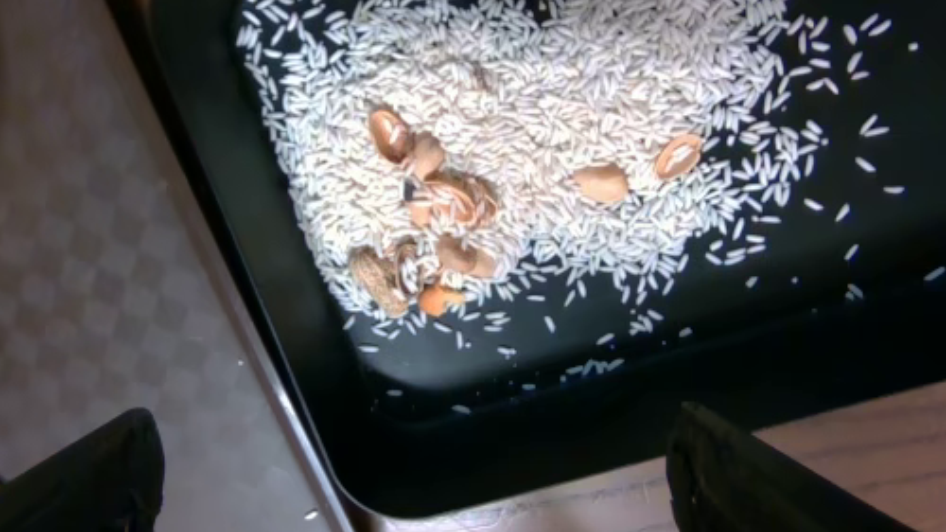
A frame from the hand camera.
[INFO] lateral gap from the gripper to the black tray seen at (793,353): 13.3 centimeters right.
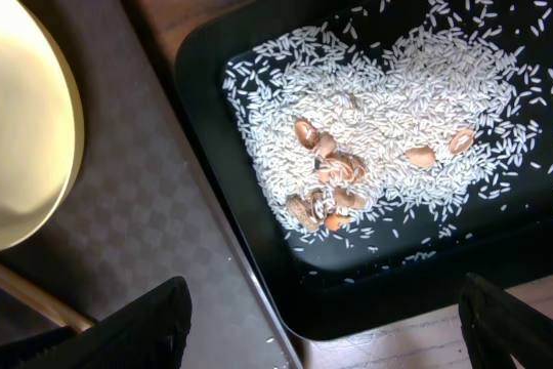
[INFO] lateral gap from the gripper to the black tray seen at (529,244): 13.3 centimeters right.
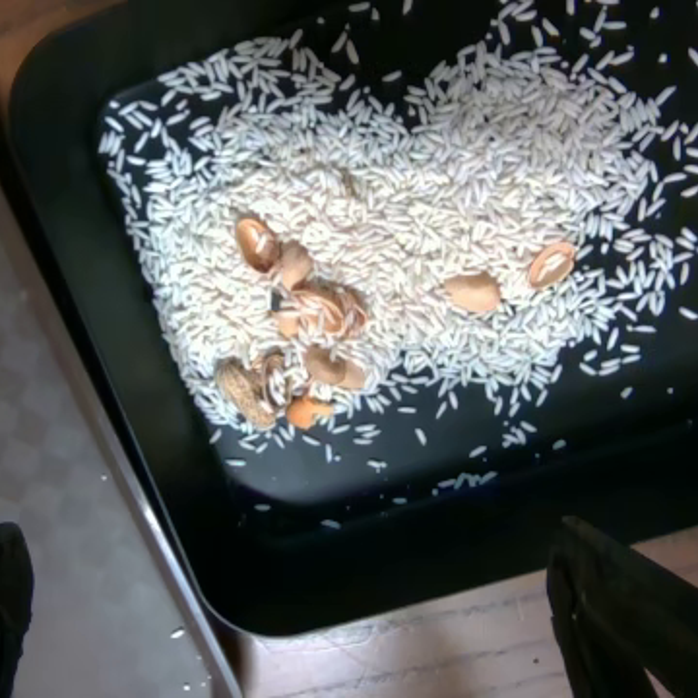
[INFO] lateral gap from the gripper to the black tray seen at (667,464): 13.0 centimeters right.
